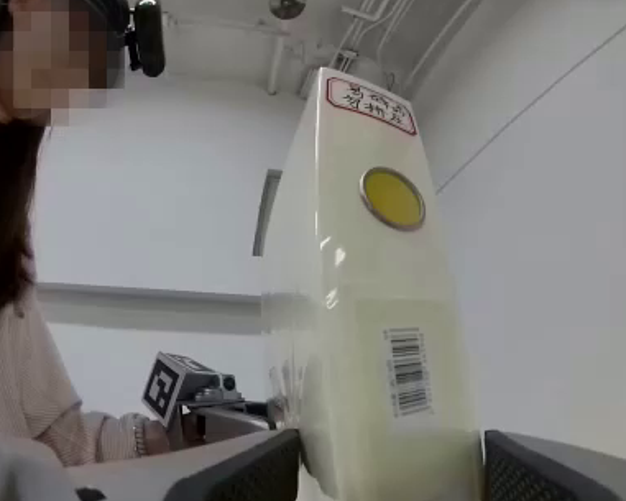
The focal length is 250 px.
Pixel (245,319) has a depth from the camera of 117.2 centimeters.
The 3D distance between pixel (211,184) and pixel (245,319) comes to 69.1 centimeters.
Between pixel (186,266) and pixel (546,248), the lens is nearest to pixel (546,248).
